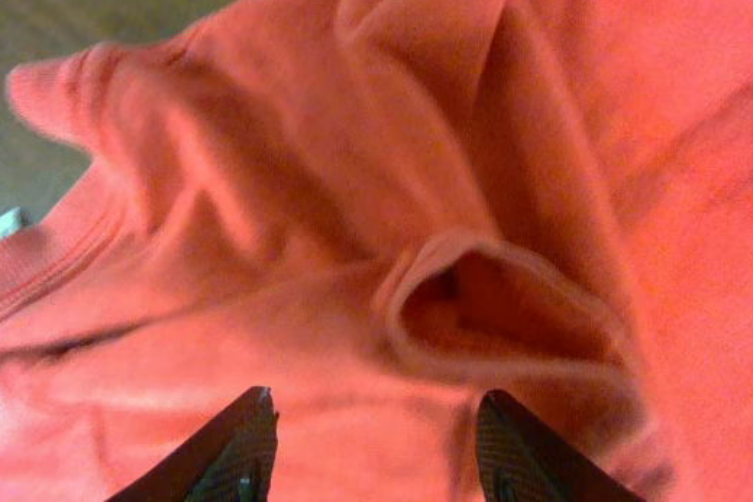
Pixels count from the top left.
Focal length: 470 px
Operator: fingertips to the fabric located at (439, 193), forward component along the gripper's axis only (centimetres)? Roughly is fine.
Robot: About 4cm.
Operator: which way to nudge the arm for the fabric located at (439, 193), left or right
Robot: Right.
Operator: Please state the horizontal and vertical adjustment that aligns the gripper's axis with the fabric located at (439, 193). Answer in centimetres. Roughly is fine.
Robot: 2cm to the right / 3cm up.
